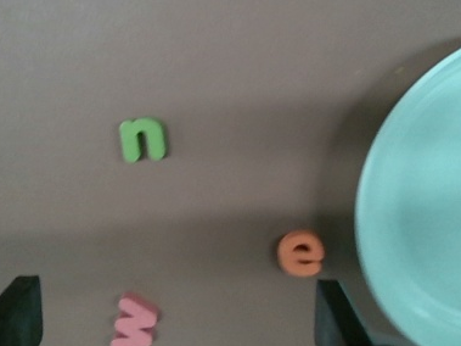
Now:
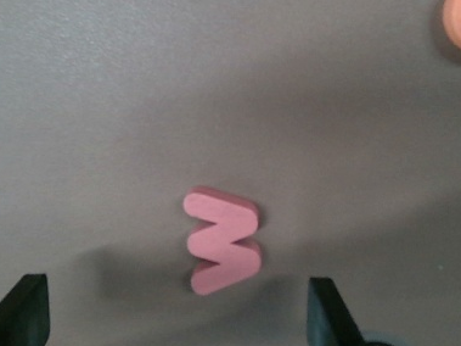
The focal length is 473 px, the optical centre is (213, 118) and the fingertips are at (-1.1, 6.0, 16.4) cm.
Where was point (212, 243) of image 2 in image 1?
[128, 326]
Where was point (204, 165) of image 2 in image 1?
[136, 282]
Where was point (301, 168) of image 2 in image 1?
[187, 297]
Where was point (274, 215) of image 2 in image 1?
[166, 317]
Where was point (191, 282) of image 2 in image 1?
[110, 343]
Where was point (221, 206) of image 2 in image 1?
[139, 308]
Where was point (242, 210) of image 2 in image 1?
[150, 312]
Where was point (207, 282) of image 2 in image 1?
[119, 345]
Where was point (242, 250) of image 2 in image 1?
[143, 333]
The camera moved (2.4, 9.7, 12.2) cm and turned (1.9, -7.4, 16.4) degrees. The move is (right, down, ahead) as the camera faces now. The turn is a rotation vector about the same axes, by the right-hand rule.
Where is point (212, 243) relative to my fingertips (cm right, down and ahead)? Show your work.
Match in image 1: (128, 326)
Lens distortion: small
Without the rotation = (128, 326) rotated by (-1.9, 7.4, -16.4) degrees = (253, 350)
Parallax in y = 350 − 243 = 107 px
Pixels from centre = 350 − 118 = 232 px
Depth = (focal length × move down − pixels from centre × move ahead) / parallax = (473 × 9.7 − 232 × 12.2) / 107 = (4588.1 − 2830.4) / 107 = 1757.7 / 107 = 16.4 cm
Right of the camera = (x − centre x) × depth / focal length = (212 − 213) × 16.4 / 473 = 0.0 cm
Down from the camera = (y − centre y) × depth / focal length = (243 − 118) × 16.4 / 473 = 4.3 cm
Offset = (right, down, depth) − fingertips = (0.0, 4.3, 16.4) − (-1.1, 6.0, 16.4) = (1.1, -1.7, 0.0) cm
If I closed now, would that point be between the fingertips? maybe
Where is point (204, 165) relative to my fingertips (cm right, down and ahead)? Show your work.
Match in image 1: (136, 282)
Lens distortion: small
Without the rotation = (136, 282) rotated by (-1.9, 7.4, -16.4) degrees = (248, 305)
Parallax in y = 305 − 165 = 140 px
Pixels from centre = 305 − 118 = 187 px
Depth = (focal length × move down − pixels from centre × move ahead) / parallax = (473 × 9.7 − 187 × 12.2) / 140 = (4588.1 − 2281.4) / 140 = 2306.7 / 140 = 16.5 cm
Right of the camera = (x − centre x) × depth / focal length = (204 − 213) × 16.5 / 473 = -0.3 cm
Down from the camera = (y − centre y) × depth / focal length = (165 − 118) × 16.5 / 473 = 1.6 cm
Offset = (right, down, depth) − fingertips = (-0.3, 1.6, 16.5) − (-1.1, 6.0, 16.4) = (0.8, -4.4, 0.1) cm
If I closed now, would that point be between the fingertips? no
